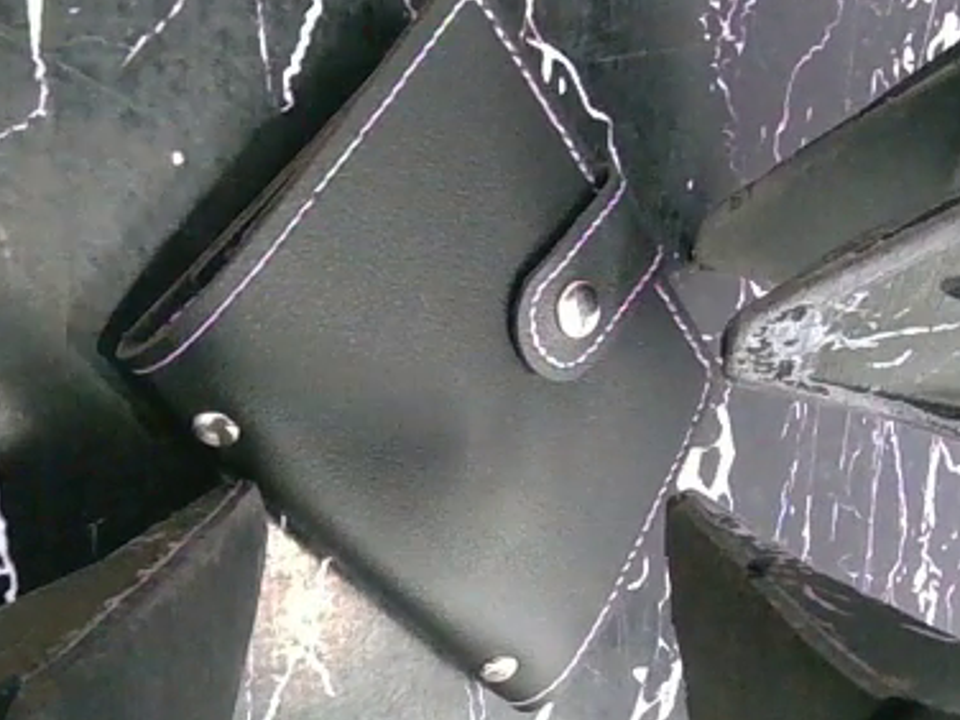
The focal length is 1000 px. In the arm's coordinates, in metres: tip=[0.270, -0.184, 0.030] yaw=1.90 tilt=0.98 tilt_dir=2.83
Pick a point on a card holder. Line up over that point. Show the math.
Card holder: pixel (440, 345)
Going straight down, the gripper lands at: (411, 497)
Gap right in the image ≈ 0.005 m
Gap up in the image ≈ 0.024 m
Image right, in the arm's axes = (cos(yaw), sin(yaw)) = (cos(1.90), sin(1.90)) = (-0.323, 0.946)
Image up, in the arm's axes = (-sin(yaw), cos(yaw)) = (-0.946, -0.323)
Move = gap right × image right + gap up × image up = 0.005 × (-0.323, 0.946) + 0.024 × (-0.946, -0.323) = (-0.024, -0.003) m
New position = tip + move = (0.270, -0.184) + (-0.024, -0.003) = (0.246, -0.187) m
Length of the move = √((-0.024)² + (-0.003)²) = 0.024 m
Lined up before moving (within 0.02 m)? 0.024 ≥ 0.02, so no
